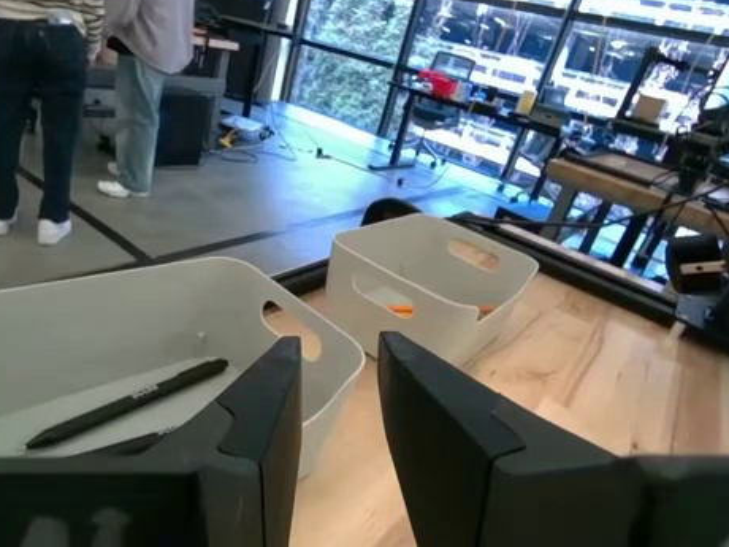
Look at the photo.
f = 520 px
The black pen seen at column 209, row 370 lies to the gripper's left.
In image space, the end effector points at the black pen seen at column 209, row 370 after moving down.
